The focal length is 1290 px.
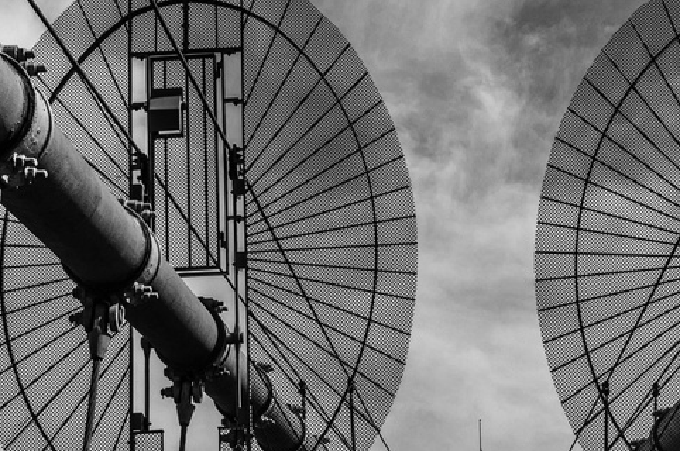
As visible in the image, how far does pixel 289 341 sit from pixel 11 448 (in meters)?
3.67

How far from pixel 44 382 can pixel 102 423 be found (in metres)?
1.01

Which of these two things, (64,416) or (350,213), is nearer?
(64,416)

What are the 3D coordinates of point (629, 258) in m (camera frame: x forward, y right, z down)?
(16.79, 3.81, 0.43)

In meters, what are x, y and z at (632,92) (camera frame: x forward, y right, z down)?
(16.09, 3.66, -1.68)

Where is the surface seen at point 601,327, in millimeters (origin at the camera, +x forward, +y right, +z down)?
(17224, 3532, 1375)

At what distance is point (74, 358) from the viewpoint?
46.5 feet

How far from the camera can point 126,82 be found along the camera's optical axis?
14062 millimetres

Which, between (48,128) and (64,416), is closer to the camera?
(48,128)

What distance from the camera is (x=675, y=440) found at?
15122 mm

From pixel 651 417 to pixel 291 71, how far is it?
21.9 feet

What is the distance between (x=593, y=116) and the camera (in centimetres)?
1681

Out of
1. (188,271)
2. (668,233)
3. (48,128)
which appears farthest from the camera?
(668,233)

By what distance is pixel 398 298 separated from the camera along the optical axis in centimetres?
1741

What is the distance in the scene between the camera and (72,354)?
46.6 ft

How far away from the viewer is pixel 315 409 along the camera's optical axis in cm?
1713

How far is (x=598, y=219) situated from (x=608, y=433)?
306cm

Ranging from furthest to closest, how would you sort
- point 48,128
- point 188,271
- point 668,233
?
point 668,233 → point 188,271 → point 48,128

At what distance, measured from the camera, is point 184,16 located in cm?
1435

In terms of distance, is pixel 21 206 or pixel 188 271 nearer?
pixel 21 206

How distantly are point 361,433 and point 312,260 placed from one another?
120 inches

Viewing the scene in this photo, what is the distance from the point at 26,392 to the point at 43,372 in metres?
0.29

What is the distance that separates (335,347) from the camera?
16993 mm
